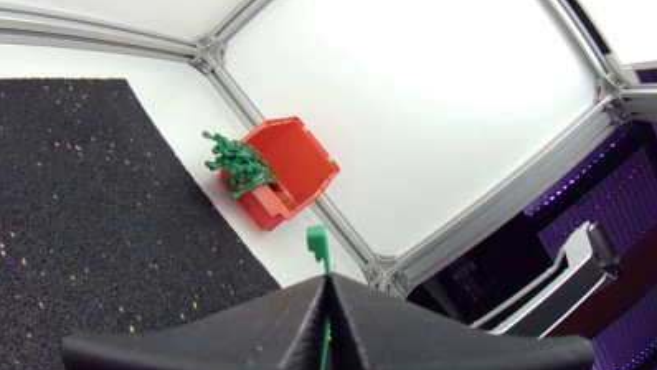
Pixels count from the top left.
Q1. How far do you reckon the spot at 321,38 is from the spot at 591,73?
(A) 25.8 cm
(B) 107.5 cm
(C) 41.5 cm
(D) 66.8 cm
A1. (D) 66.8 cm

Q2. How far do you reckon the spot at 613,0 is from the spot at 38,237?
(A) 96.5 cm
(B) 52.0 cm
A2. (A) 96.5 cm

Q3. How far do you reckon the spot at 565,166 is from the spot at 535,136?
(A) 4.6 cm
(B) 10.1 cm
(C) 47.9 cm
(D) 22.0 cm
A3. (B) 10.1 cm

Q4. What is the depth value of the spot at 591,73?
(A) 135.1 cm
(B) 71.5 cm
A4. (B) 71.5 cm

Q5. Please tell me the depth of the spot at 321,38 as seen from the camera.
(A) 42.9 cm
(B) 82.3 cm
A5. (B) 82.3 cm

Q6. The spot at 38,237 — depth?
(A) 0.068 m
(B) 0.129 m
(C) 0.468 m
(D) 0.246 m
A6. (D) 0.246 m

